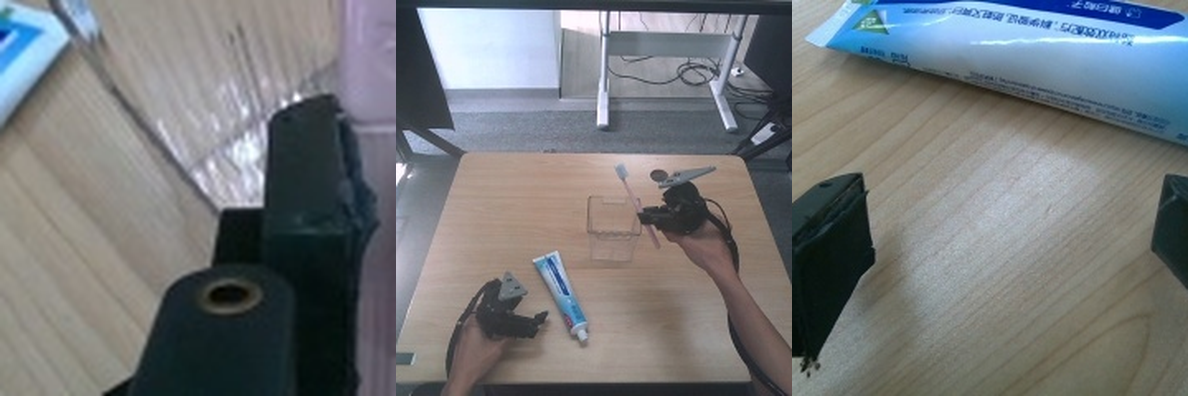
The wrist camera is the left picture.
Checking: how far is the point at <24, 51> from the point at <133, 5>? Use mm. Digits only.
104
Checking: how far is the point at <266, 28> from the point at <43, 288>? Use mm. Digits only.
111
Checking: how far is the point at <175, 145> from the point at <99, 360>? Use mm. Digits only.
70
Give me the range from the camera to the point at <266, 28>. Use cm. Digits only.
25.3
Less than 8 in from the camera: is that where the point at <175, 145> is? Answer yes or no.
No.
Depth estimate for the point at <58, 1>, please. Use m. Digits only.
0.190
